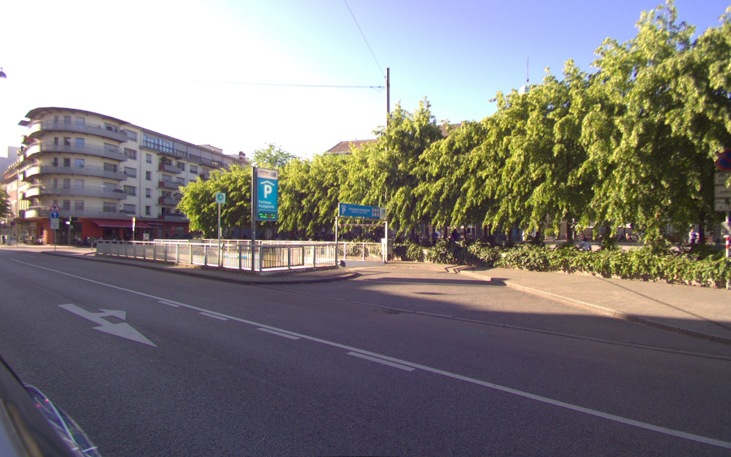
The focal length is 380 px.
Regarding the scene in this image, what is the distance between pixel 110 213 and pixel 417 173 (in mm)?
52377

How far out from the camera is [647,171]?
34.7 feet

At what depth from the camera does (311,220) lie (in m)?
28.6

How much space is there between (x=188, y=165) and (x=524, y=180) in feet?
229

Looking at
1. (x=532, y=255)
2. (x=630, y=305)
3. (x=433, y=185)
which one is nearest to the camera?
(x=630, y=305)

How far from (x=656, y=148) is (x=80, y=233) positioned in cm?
7225

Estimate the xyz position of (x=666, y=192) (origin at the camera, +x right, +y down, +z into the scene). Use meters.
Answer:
(9.15, -1.00, 11.31)

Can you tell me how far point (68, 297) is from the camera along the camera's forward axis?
9.06 m

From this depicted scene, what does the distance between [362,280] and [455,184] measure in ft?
23.7

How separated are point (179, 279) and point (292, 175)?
16439mm

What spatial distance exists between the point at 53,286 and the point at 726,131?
19.1 meters

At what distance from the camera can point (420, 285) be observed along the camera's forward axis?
38.9ft

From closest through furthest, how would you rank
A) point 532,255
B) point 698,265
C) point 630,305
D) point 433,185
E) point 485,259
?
point 630,305 → point 698,265 → point 532,255 → point 485,259 → point 433,185

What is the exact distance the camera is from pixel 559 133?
12522 millimetres

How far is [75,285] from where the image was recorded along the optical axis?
1175cm

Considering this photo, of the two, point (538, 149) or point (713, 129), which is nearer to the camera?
point (713, 129)

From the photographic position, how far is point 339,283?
12.5 meters

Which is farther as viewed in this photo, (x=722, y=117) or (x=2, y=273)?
(x=2, y=273)

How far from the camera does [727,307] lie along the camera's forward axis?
774 centimetres

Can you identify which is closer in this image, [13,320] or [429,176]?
[13,320]

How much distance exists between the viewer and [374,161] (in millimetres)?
19856

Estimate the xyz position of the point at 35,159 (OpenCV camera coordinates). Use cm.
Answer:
(-4679, -952, 5478)

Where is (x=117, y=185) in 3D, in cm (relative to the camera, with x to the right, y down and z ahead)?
(-3650, -615, 5708)
